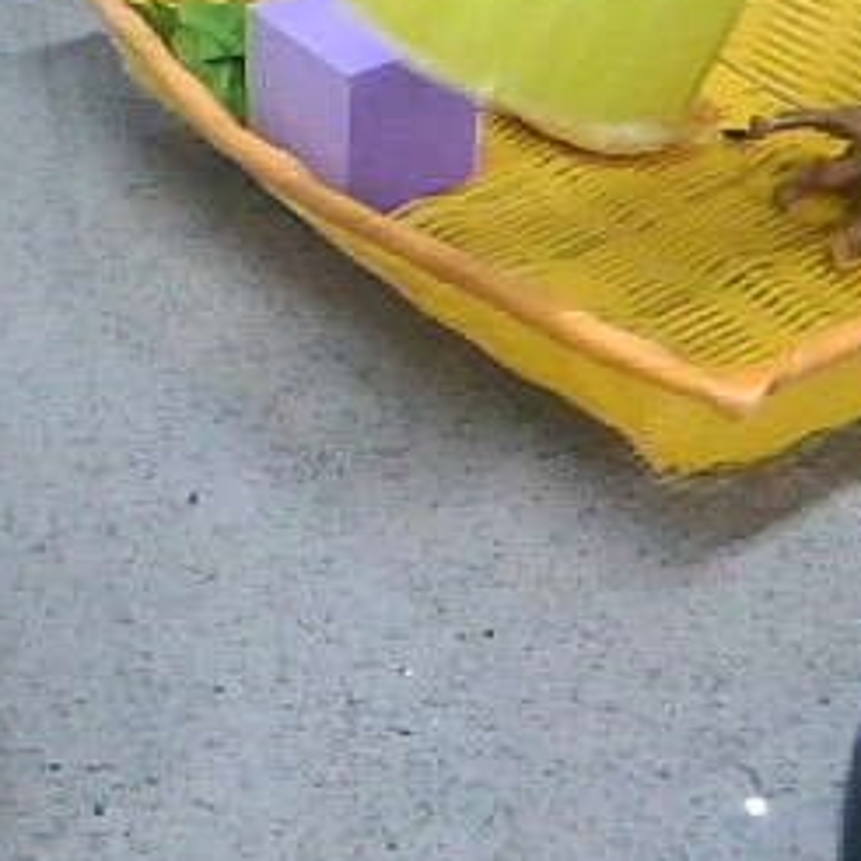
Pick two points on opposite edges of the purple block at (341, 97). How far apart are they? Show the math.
True size ≈ 8.9 cm
Endpoints: (250, 27), (452, 182)
Size in the image = sqrt((452 - 250)^2 + (182 - 27)^2) = 255 px
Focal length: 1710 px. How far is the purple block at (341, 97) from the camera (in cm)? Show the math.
Depth = focal length * true size / size in the image = 1710 * 8.9 / 255 = 59.7 cm
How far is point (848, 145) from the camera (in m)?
0.612
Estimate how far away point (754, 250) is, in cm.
59.6
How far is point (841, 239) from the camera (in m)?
0.585
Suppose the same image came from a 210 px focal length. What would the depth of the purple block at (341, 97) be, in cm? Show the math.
Depth = focal length * true size / size in the image = 210 * 8.9 / 255 = 7.3 cm
